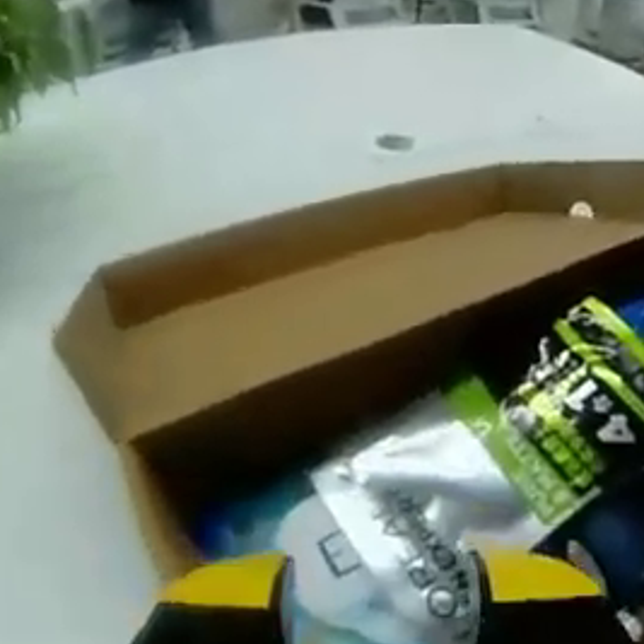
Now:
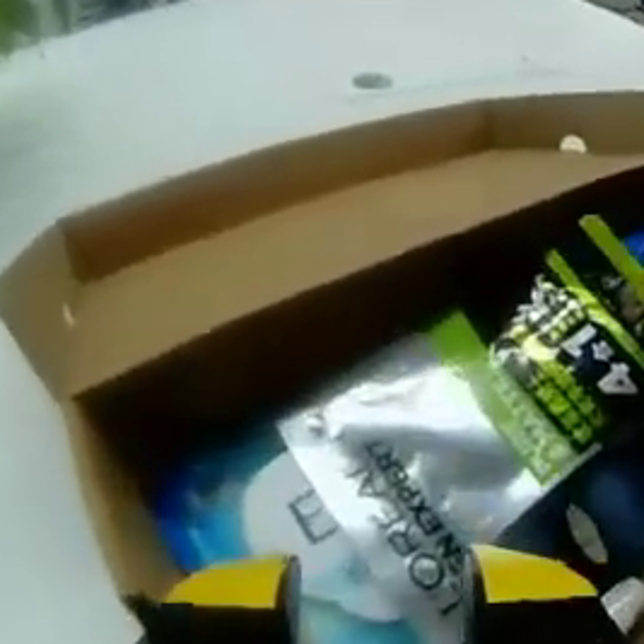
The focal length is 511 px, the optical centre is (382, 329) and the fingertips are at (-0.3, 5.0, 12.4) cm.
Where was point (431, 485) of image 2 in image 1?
[447, 527]
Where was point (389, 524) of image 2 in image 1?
[409, 561]
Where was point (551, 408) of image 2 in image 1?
[555, 457]
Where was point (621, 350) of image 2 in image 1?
[620, 402]
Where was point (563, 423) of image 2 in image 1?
[565, 470]
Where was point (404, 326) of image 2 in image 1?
[427, 385]
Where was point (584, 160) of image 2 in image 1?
[593, 226]
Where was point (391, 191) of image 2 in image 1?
[415, 253]
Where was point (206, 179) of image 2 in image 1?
[241, 236]
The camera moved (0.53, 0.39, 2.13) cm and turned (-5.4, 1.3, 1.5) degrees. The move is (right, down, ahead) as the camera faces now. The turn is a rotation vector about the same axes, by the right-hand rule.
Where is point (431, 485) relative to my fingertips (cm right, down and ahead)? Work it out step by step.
In image 1: (447, 527)
Lens distortion: too large to triangulate
Depth ≈ 16.8 cm
Right of the camera ≈ 1.7 cm
Down from the camera ≈ 5.3 cm
From the fingertips = (right, down, depth) − fingertips = (1.7, 5.3, 16.8) − (-0.3, 5.0, 12.4) = (2.0, 0.3, 4.4) cm
Between the fingers? no
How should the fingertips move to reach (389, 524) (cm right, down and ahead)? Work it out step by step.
In image 1: (409, 561)
Lens distortion: too large to triangulate
Depth ≈ 16.1 cm
Right of the camera ≈ 0.2 cm
Down from the camera ≈ 6.5 cm
From the fingertips = (right, down, depth) − fingertips = (0.2, 6.5, 16.1) − (-0.3, 5.0, 12.4) = (0.5, 1.5, 3.7) cm
Between the fingers? no
